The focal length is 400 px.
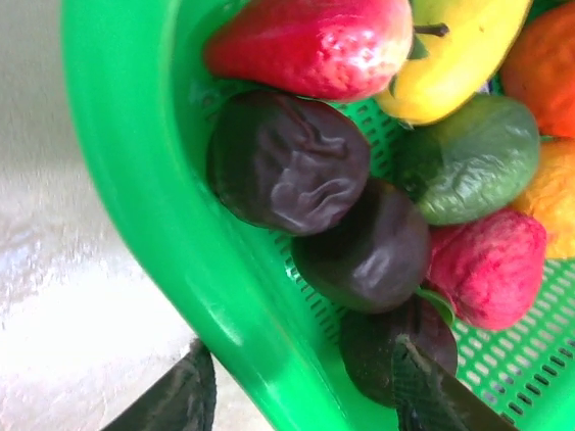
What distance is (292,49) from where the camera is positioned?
126 mm

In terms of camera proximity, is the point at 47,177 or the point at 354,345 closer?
the point at 47,177

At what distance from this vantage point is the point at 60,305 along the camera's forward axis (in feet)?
0.517

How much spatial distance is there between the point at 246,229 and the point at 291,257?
26mm

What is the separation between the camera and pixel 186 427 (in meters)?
0.073

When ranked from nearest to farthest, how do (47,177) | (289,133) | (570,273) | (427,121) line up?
1. (289,133)
2. (47,177)
3. (427,121)
4. (570,273)

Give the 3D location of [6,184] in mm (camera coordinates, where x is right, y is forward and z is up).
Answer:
(-99, 141, 11)

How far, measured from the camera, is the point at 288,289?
0.622 feet

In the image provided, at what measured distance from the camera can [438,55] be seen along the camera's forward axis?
0.523ft

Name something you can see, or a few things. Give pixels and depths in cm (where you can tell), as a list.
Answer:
- dark fruit (383, 343)
- red fruit (306, 34): 12.3 cm

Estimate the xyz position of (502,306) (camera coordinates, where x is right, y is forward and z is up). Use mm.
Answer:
(107, 192, -45)

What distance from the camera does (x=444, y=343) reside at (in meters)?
0.170

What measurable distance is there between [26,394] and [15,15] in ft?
0.460

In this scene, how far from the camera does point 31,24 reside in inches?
5.34

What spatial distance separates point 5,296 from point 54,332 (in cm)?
2.3

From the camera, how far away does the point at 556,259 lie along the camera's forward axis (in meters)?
0.237

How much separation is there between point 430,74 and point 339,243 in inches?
3.11
